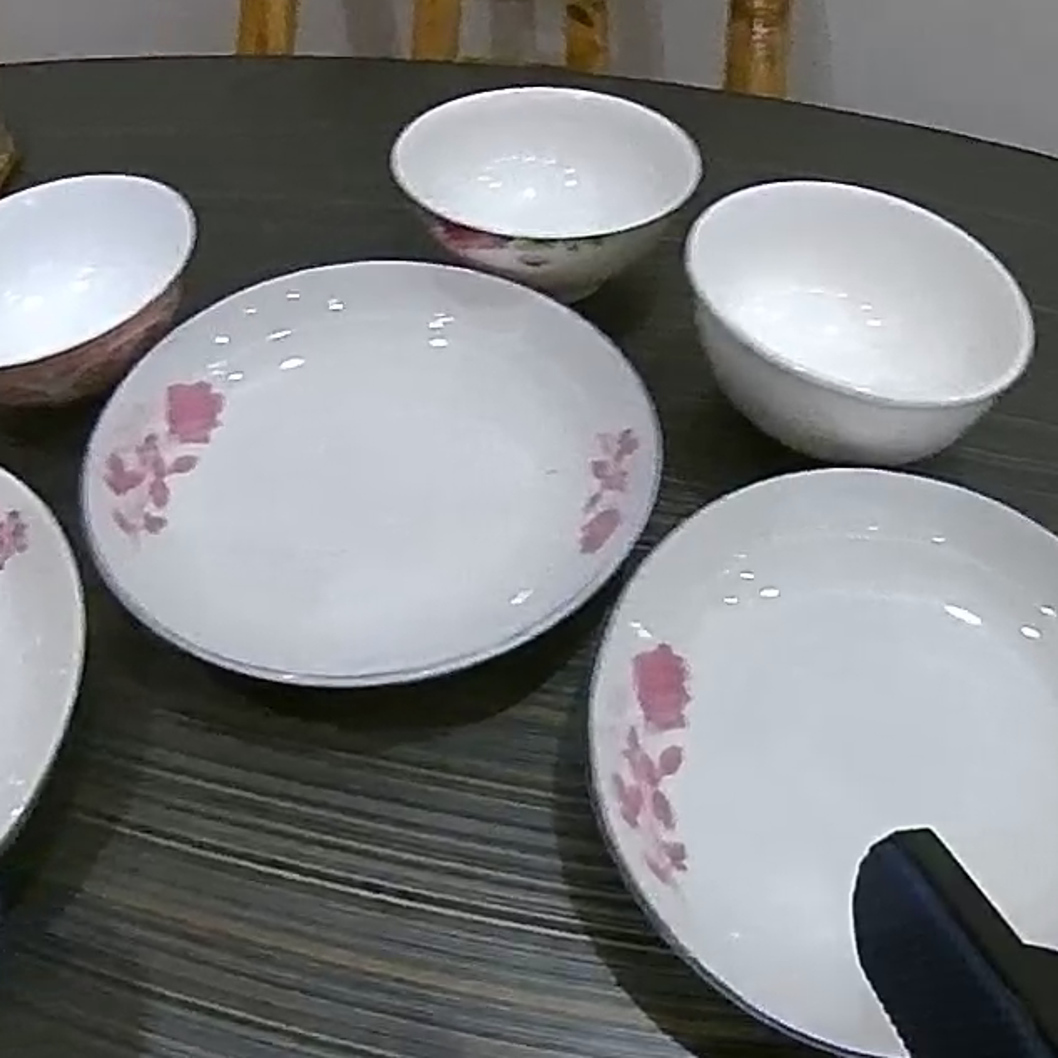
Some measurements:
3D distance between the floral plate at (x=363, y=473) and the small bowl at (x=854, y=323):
17.8 cm
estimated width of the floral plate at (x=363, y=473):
17.0 cm
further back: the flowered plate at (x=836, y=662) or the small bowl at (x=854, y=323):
the small bowl
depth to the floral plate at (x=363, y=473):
32.5 cm
